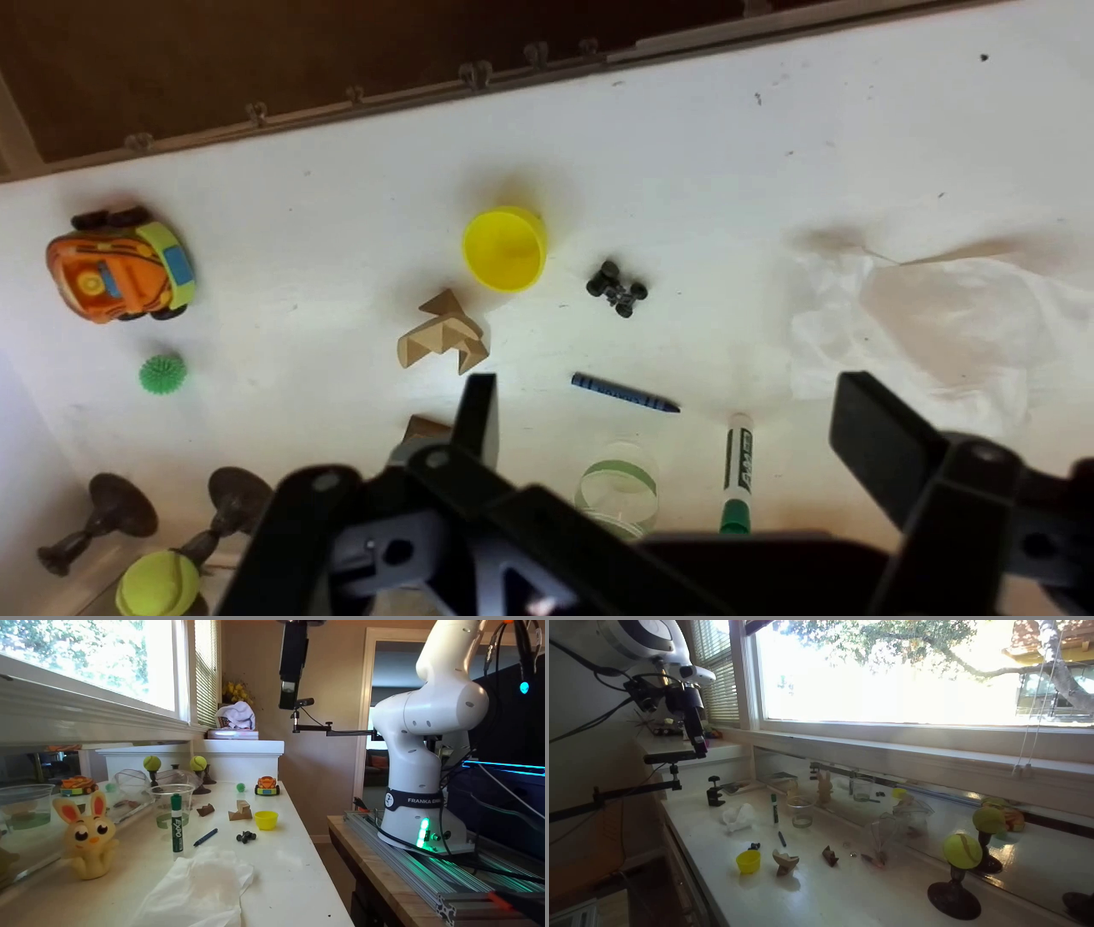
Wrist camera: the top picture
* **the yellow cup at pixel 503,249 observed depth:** 437 mm
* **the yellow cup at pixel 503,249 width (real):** 59 mm
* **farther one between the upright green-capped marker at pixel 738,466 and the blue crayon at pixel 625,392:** the blue crayon
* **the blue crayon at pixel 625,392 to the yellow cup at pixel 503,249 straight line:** 152 mm
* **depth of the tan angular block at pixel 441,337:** 465 mm
